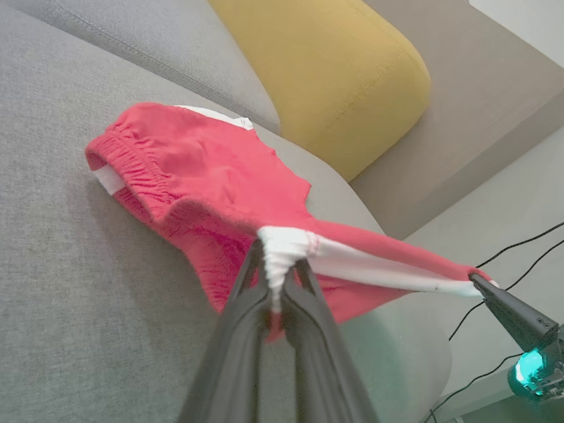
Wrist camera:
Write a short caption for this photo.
Robot grippers hold a piece of red and white clothing over a grey sofa.
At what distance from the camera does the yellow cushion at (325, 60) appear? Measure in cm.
~82.3 cm
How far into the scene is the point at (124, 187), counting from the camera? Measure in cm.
~19.8 cm
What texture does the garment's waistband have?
Gathered, ribbed elastic
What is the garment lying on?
A grey fabric seat
